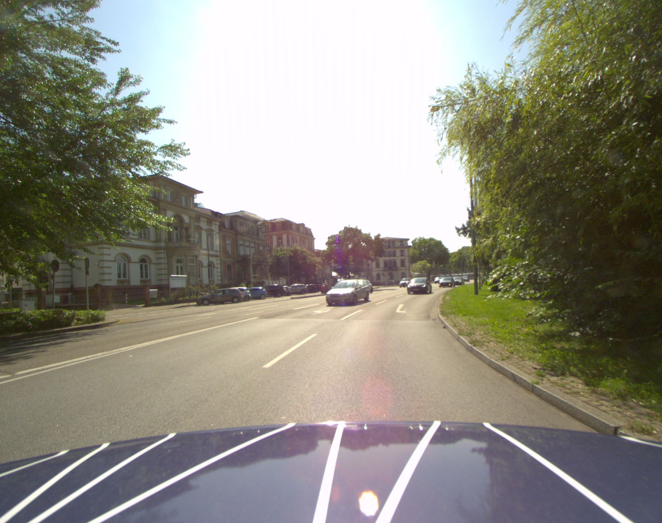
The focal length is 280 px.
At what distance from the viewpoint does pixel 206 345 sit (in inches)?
302

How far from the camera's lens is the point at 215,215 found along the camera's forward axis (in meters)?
46.2

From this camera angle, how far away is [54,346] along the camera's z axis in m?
8.98

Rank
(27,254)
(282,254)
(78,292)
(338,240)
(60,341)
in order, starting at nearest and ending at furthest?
(60,341)
(27,254)
(78,292)
(338,240)
(282,254)

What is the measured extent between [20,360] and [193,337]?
12.6 feet

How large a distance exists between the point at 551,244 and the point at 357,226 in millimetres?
42486

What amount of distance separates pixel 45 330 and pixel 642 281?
1825cm

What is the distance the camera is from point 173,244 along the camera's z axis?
115ft

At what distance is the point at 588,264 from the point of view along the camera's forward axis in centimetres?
507

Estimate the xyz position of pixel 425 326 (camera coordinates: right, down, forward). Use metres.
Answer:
(3.14, 2.16, 9.11)

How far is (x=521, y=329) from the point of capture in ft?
22.8

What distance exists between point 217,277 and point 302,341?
39272mm

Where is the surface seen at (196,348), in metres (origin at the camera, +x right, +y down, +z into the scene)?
(-3.49, 2.29, 7.38)

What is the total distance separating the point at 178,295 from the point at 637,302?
32.1 m

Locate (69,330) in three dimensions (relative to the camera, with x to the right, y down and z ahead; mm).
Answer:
(-10669, 2857, 11800)

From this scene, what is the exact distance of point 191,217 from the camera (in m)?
38.5

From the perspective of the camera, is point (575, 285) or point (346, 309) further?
point (346, 309)

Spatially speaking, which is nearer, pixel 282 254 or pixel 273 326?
pixel 273 326

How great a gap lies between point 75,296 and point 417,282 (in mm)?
33353

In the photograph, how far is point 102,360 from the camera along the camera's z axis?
21.9 ft

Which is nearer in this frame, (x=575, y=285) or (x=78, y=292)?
(x=575, y=285)

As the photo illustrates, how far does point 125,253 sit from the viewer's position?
3016 cm

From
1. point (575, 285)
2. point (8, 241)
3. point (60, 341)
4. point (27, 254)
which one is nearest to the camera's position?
point (575, 285)
